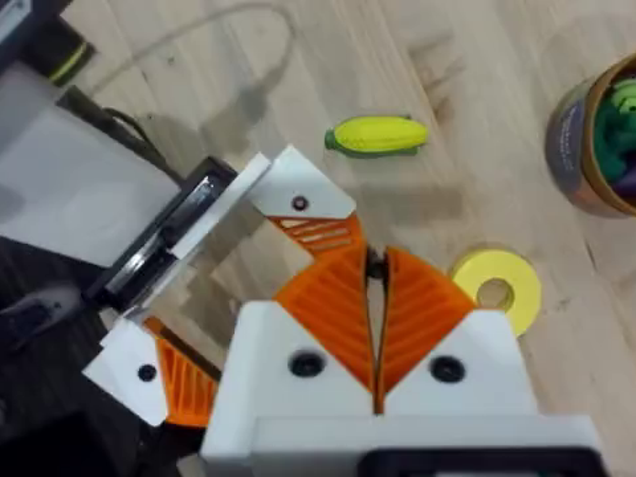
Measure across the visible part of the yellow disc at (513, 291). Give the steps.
Actual span ≈ 8.8 cm
Edge pixels: (468, 254), (539, 312)
Apparent span = √((539 − 468)² + (312 − 254)²) = 92 px
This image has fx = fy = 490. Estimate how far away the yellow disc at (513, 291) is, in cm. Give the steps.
Depth = focal length × actual span / apparent span = 490 × 8.8 / 92 = 46.9 cm
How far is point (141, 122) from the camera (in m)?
0.434
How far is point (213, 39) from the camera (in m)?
0.431
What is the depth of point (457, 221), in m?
0.461
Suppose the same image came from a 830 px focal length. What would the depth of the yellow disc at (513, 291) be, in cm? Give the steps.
Depth = focal length × actual span / apparent span = 830 × 8.8 / 92 = 79.4 cm
